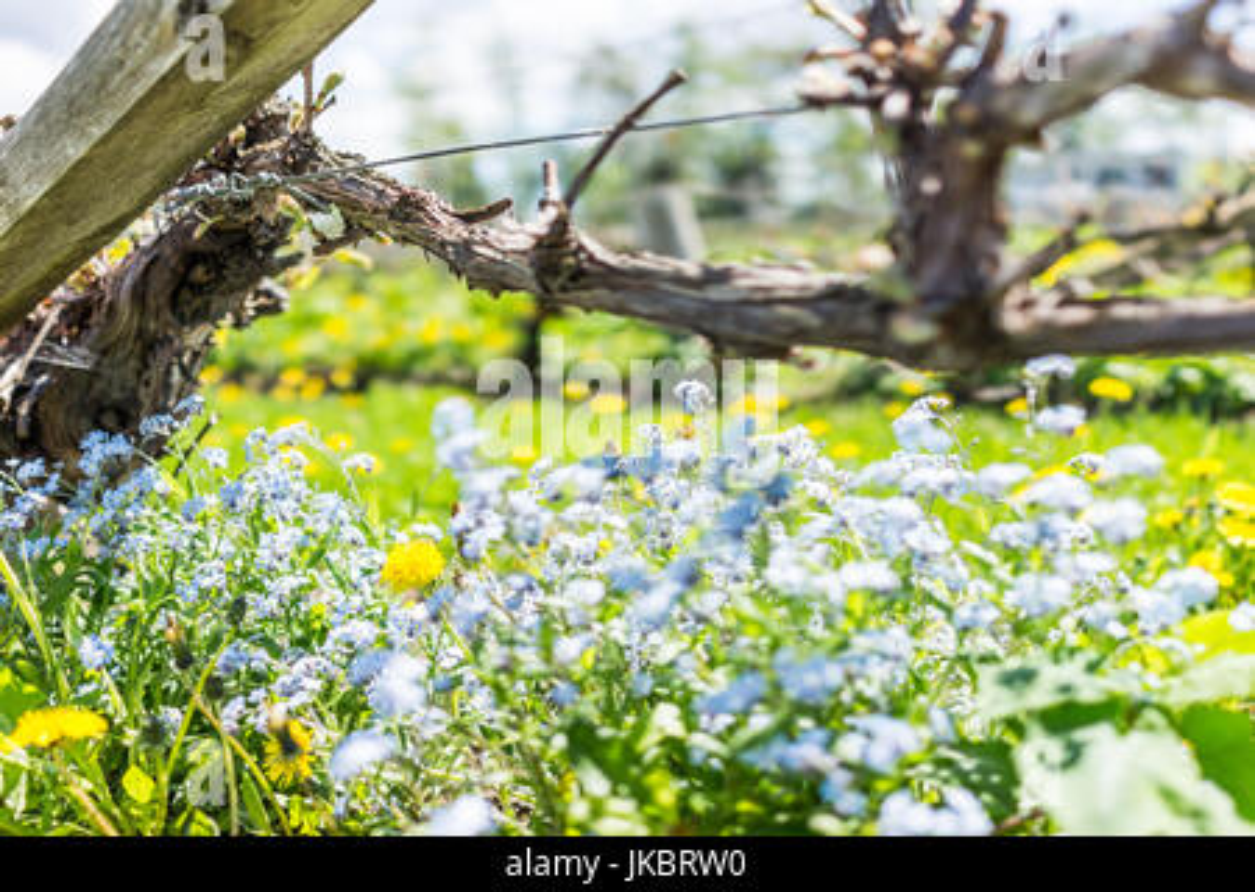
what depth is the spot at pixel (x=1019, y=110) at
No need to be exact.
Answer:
71 centimetres.
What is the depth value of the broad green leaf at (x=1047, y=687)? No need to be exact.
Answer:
79 centimetres.
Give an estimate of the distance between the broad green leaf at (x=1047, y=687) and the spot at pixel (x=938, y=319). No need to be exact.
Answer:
18 centimetres.
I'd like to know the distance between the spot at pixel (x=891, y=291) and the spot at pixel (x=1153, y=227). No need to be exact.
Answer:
11 centimetres.
